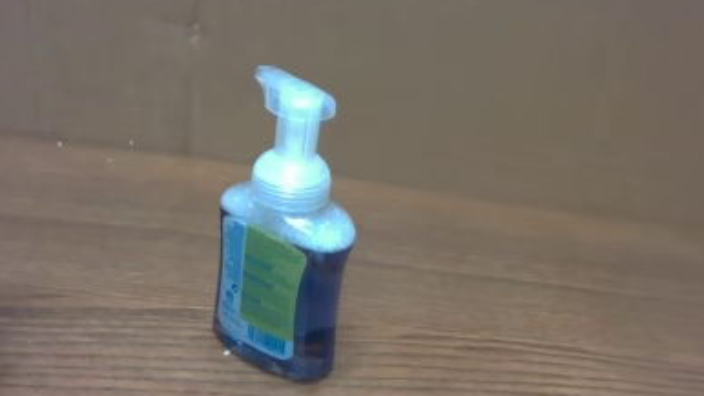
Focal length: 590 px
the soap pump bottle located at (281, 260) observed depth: 32 centimetres
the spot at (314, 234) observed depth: 31 centimetres
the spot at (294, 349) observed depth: 34 centimetres
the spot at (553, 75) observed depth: 59 centimetres
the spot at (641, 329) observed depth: 45 centimetres
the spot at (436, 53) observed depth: 58 centimetres
